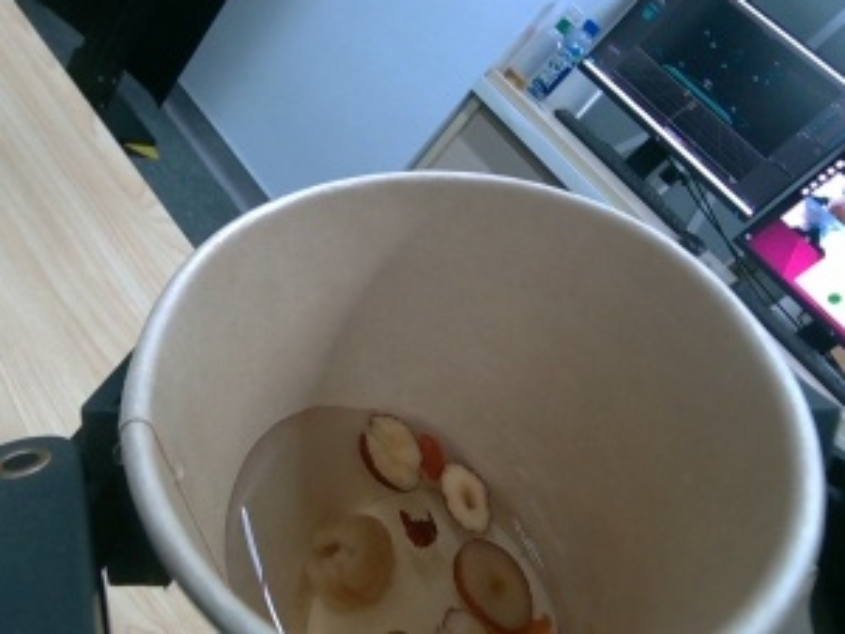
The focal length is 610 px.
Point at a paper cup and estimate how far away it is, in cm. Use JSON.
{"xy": [485, 424], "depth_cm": 12.6}
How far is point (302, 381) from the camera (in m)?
0.113
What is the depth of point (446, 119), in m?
1.452
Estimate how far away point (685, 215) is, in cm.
170.1
